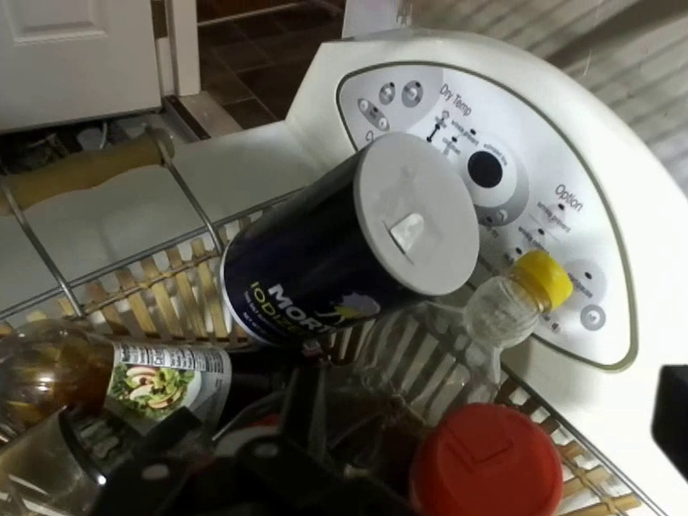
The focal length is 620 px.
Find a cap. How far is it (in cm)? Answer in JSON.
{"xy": [487, 465], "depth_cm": 27.5}
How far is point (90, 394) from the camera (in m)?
0.305
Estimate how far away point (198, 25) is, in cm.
221.0
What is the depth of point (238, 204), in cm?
56.2
